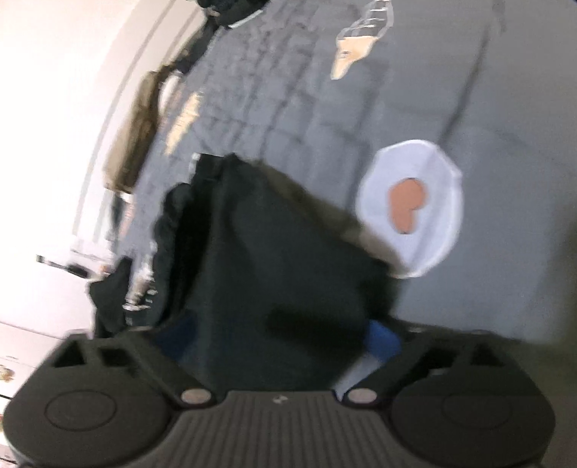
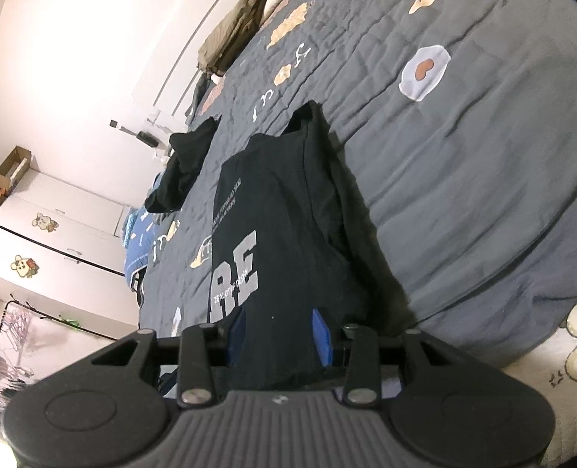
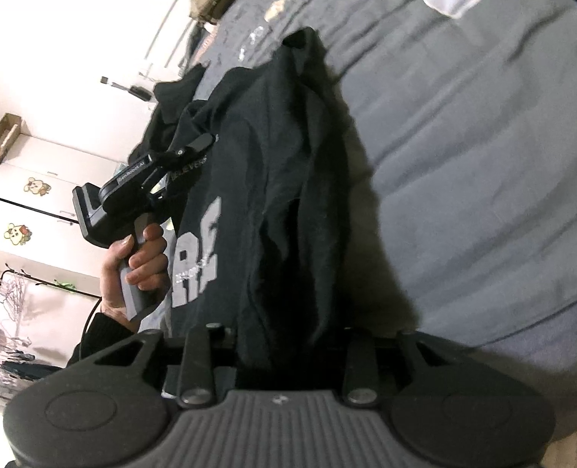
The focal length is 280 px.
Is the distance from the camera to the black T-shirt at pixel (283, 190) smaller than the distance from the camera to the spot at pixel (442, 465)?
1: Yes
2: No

2

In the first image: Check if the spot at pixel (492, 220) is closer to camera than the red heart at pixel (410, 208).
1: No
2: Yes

2

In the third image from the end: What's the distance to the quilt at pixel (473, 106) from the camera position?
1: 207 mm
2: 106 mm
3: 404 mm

2

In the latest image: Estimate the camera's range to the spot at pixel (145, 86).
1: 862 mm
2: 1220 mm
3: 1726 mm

3

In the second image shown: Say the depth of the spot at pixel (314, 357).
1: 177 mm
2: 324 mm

1

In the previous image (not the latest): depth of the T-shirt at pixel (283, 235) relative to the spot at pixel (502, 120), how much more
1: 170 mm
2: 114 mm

2

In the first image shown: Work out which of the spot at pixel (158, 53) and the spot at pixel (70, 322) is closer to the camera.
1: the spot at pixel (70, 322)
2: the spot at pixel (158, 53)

2

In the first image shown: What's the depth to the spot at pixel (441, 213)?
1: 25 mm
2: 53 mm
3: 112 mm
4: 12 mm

3

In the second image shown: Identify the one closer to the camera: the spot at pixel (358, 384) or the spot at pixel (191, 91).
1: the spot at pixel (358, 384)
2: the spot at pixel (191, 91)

1

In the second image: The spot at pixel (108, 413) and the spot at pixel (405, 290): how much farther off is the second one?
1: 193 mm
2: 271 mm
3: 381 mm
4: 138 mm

4

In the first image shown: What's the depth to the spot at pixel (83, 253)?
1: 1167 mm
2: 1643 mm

2

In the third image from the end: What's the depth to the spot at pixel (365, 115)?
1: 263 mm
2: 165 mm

2

